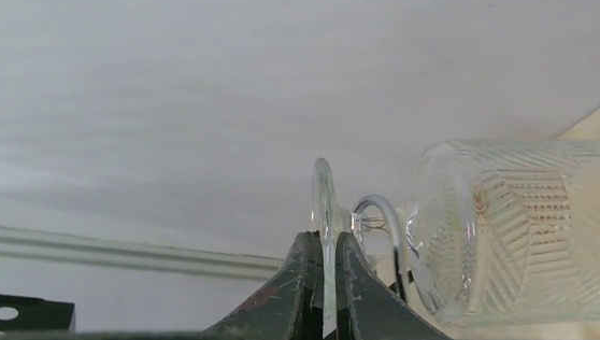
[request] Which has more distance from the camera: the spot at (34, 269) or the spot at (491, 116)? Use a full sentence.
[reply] Of the spot at (491, 116) and the spot at (34, 269), the one with the larger depth is the spot at (34, 269).
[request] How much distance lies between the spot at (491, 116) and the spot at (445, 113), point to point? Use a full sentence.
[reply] Measured in 3D, the distance from the spot at (491, 116) to the spot at (445, 113) is 2.0 inches.
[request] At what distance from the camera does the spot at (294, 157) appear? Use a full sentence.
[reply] Seen from the camera, the spot at (294, 157) lies at a depth of 21.0 inches.
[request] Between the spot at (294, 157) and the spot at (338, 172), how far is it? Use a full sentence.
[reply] The distance of the spot at (338, 172) from the spot at (294, 157) is about 2.4 inches.
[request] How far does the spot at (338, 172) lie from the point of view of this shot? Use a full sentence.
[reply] Along the camera's viewing axis, the spot at (338, 172) is 22.1 inches out.
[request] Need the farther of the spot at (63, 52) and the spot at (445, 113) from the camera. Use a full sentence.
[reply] Between the spot at (63, 52) and the spot at (445, 113), the object deeper in the scene is the spot at (445, 113).
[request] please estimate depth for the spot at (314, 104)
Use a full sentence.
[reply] The spot at (314, 104) is at a depth of 18.0 inches.
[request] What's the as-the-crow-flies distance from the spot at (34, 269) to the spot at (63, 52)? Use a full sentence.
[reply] The distance from the spot at (34, 269) to the spot at (63, 52) is 15.1 inches.
